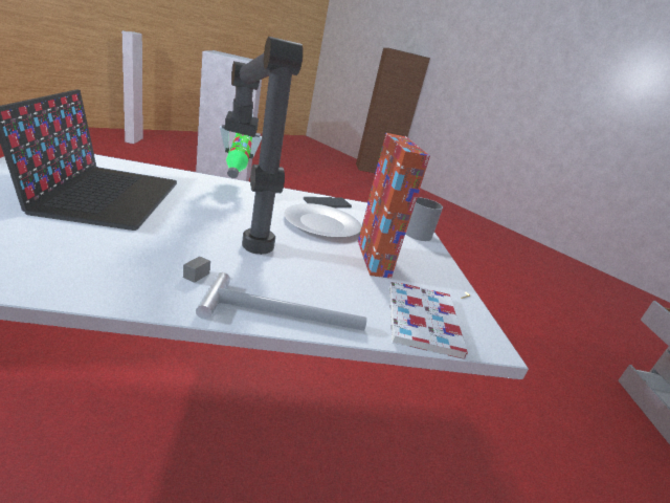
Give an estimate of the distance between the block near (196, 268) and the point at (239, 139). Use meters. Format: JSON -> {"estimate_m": 0.566}
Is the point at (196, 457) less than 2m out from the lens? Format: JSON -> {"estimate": true}
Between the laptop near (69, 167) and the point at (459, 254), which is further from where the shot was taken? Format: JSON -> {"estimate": "point at (459, 254)"}
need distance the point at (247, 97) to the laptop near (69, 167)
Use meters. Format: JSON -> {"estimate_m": 0.465}
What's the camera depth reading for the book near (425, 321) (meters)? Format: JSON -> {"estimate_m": 0.752}
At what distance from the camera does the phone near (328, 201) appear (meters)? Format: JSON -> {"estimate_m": 1.254}
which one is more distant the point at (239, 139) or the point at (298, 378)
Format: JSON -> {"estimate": "point at (298, 378)"}
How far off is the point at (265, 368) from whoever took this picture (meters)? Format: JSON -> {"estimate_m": 1.455}
